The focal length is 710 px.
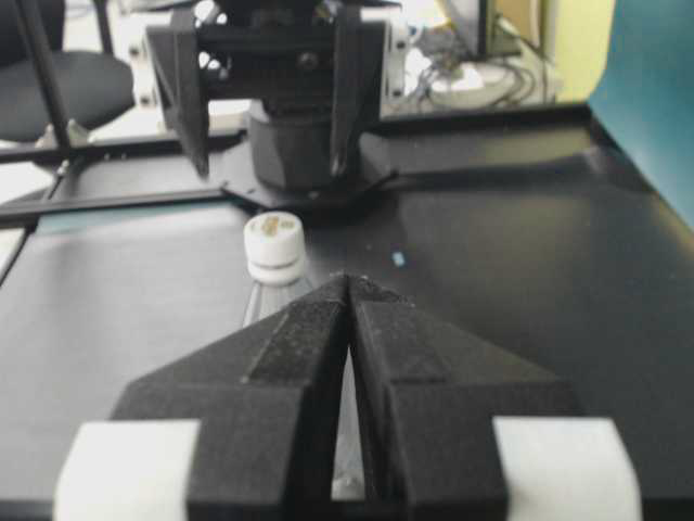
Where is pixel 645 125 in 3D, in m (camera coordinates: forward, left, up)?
(0.722, -0.311, 0.149)

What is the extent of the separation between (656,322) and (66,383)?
1.523ft

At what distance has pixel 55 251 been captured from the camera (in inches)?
28.35

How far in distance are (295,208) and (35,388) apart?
0.298 metres

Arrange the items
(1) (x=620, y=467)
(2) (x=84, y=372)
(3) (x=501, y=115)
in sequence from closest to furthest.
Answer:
(1) (x=620, y=467) < (2) (x=84, y=372) < (3) (x=501, y=115)

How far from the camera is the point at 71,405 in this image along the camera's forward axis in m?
0.530

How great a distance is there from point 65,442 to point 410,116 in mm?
579

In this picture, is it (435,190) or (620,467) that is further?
(435,190)

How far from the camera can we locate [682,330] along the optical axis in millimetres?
542

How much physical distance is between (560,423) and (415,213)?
2.138ft

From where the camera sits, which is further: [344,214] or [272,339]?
[344,214]

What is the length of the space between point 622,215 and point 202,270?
0.411 meters

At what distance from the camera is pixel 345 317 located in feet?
0.468

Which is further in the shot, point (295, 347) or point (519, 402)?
point (295, 347)

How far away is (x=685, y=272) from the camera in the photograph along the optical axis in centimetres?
60.2

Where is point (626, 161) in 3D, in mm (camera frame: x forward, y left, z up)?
(779, -314, 121)

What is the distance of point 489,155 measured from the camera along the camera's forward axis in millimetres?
819

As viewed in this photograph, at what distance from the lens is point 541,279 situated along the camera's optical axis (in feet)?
2.009

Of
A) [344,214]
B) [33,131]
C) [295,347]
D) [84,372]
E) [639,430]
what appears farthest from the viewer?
[33,131]

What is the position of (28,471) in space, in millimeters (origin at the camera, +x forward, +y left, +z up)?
(479, 214, -137)

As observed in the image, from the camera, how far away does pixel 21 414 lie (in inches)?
20.76

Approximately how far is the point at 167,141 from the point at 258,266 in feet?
1.892

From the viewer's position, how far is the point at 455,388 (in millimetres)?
87
